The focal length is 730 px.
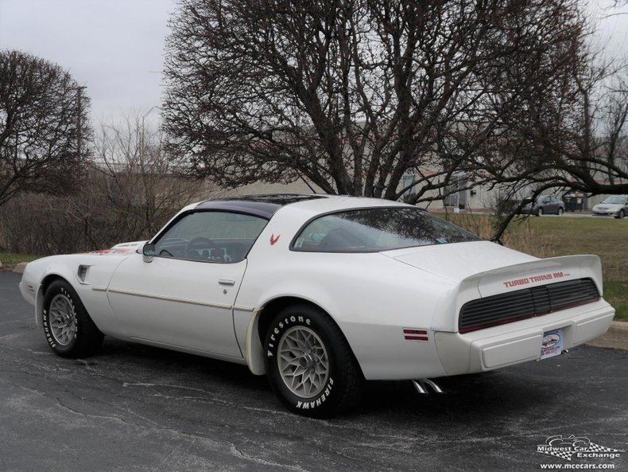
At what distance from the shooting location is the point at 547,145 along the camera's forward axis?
367 inches

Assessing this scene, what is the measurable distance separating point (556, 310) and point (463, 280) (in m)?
0.92

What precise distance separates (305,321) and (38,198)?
14801 mm

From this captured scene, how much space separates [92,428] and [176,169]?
777 centimetres

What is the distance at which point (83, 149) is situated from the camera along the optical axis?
1747 centimetres

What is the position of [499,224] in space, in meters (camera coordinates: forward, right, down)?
(12.75, 3.24, -0.19)

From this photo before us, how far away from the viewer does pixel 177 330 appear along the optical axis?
5441 millimetres

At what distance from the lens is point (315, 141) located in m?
9.54

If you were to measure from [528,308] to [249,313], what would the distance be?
181 cm

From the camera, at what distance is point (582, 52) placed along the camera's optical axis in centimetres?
1077

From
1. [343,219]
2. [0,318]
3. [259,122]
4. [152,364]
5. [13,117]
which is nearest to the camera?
[343,219]

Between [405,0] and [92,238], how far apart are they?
9440 mm

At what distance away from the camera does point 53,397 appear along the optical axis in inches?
205

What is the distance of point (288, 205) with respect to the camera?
535 centimetres

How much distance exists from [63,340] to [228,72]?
4435 millimetres

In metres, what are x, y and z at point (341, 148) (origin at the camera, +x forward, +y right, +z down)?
(9.49, 0.36, -1.14)

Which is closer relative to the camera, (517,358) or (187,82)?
(517,358)

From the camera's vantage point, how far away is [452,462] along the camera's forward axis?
386cm

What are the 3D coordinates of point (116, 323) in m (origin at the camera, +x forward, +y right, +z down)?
(6.00, -1.62, 0.72)

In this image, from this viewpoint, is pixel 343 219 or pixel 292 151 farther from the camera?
pixel 292 151

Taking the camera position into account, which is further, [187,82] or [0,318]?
[187,82]

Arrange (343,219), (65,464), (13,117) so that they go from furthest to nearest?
(13,117) → (343,219) → (65,464)

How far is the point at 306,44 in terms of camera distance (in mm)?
9219
